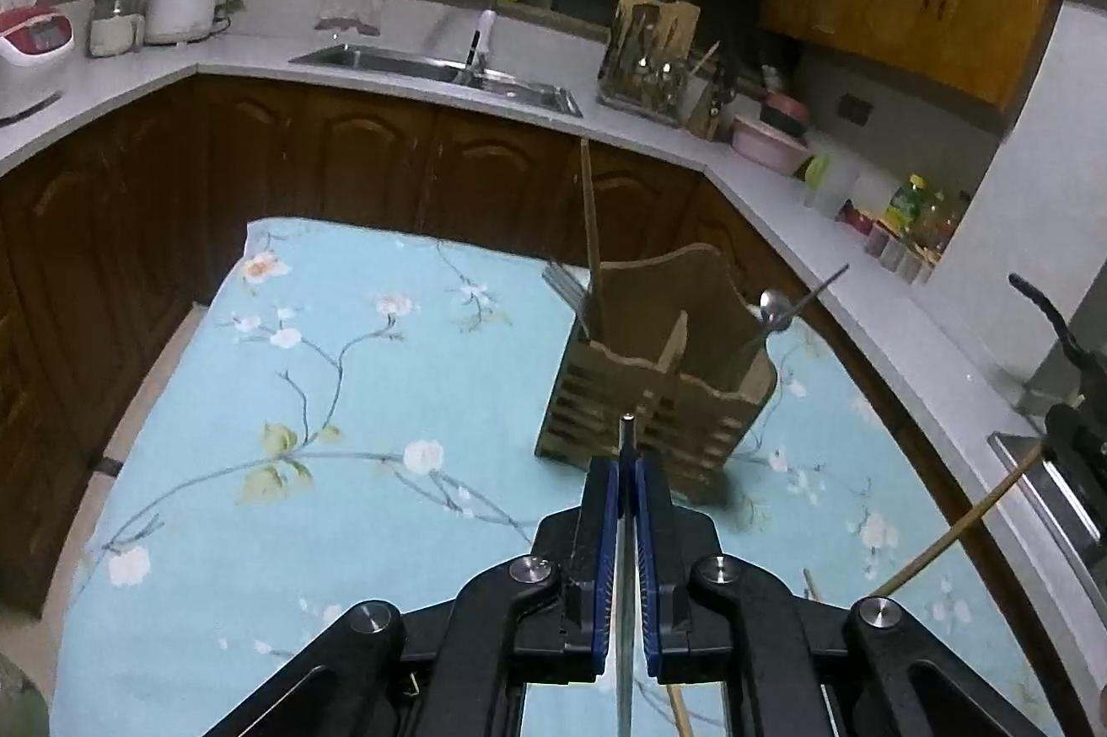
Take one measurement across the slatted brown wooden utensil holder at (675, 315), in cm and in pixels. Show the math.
Actual size ≈ 14.5 cm
Edges: (570, 334), (770, 395)
Size in the image = √((770 − 570)² + (395 − 334)²) = 209 px
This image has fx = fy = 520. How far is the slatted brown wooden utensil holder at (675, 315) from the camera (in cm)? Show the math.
Distance from the camera = focal length × actual size / size in the image = 520 × 14.5 / 209 = 36.1 cm
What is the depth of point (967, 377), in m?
0.755
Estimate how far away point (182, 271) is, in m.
1.120
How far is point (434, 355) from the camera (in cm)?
45.2
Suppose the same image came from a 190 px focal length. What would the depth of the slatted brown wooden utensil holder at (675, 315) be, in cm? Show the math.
Distance from the camera = focal length × actual size / size in the image = 190 × 14.5 / 209 = 13.2 cm
